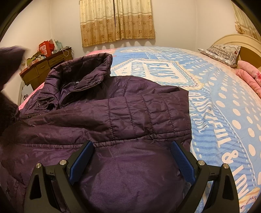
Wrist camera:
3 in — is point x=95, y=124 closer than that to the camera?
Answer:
no
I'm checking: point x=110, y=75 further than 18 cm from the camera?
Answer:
yes
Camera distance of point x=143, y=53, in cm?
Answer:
63.8 cm
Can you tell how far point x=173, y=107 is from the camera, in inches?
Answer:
5.0 in
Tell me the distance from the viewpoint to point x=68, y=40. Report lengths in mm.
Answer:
1445 mm
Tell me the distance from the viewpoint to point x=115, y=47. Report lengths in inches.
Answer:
66.6 in
